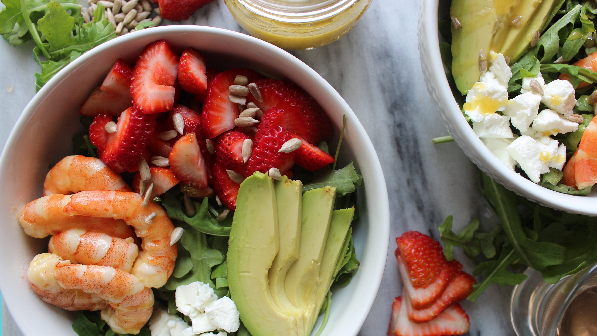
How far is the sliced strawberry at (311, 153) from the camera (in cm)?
54.3
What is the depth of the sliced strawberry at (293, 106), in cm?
54.9
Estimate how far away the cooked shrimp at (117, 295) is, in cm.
53.4
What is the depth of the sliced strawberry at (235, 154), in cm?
54.5
